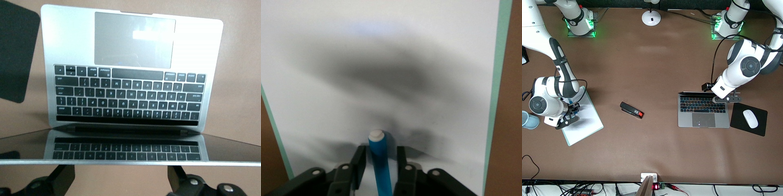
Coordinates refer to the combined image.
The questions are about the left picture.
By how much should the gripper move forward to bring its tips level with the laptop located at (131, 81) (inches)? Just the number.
5.1

